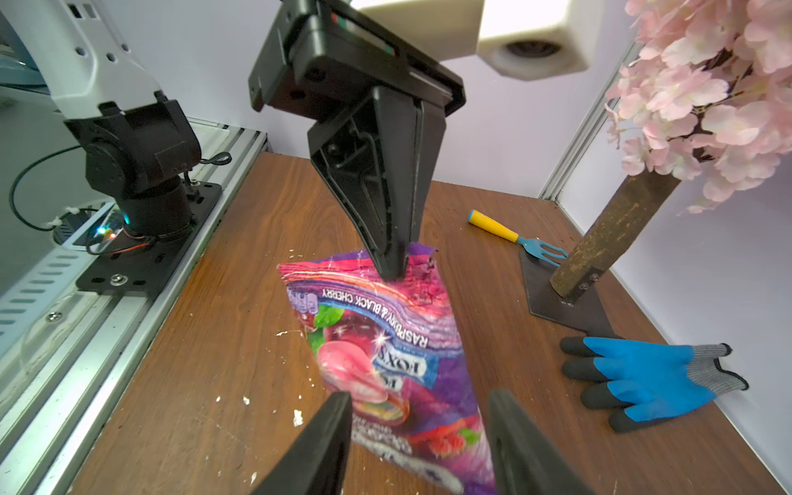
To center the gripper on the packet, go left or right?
left
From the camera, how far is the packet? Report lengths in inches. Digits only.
5.5
